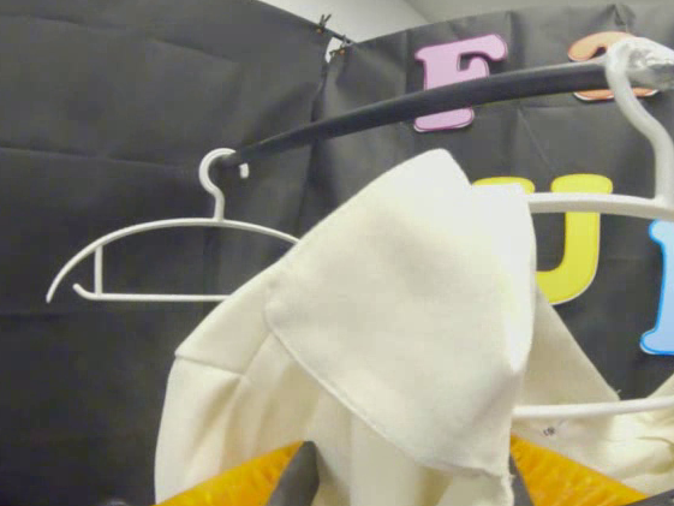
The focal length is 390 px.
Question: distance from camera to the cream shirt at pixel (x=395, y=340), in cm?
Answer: 8.7 centimetres

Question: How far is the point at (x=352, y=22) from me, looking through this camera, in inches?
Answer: 68.9 inches

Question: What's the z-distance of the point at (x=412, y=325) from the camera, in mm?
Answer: 86 millimetres

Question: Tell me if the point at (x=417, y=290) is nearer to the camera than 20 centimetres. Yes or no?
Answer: Yes

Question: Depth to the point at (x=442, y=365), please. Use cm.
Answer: 7.9 centimetres

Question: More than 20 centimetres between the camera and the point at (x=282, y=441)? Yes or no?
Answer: No

